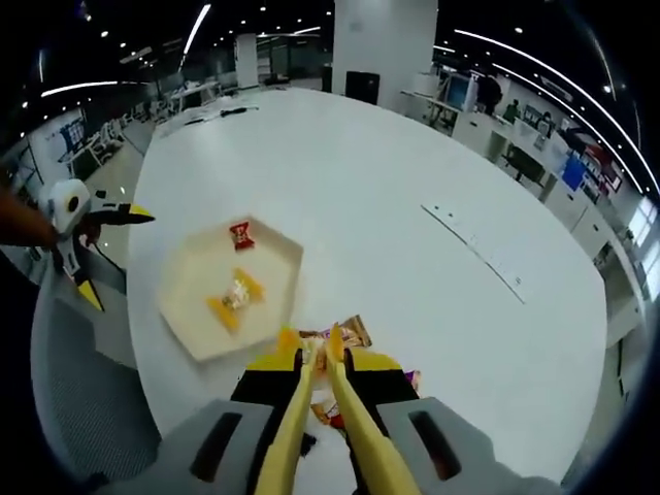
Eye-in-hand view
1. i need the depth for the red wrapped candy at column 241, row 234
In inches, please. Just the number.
12.5
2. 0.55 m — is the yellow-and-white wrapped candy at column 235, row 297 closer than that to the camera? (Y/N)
Y
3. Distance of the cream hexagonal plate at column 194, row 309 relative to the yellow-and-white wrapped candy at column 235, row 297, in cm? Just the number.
7.3
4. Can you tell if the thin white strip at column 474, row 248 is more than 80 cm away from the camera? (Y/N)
N
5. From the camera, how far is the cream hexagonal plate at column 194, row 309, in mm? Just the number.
251
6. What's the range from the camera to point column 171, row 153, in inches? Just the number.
23.9
